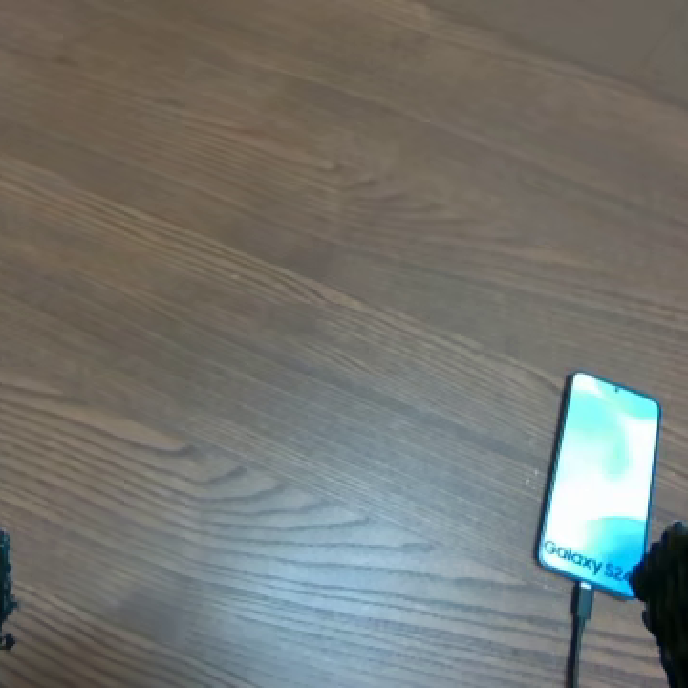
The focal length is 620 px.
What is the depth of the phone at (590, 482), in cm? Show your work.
True size ≈ 7.5 cm
Opposite edges: (552, 476), (650, 493)
Size in the image = √((650 − 552)² + (493 − 476)²) = 99 px
Depth = focal length × true size ÷ size in the image = 620 × 7.5 ÷ 99 = 47.0 cm
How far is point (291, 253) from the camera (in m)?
0.508
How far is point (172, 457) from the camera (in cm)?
42.7
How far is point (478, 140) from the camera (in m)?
0.590
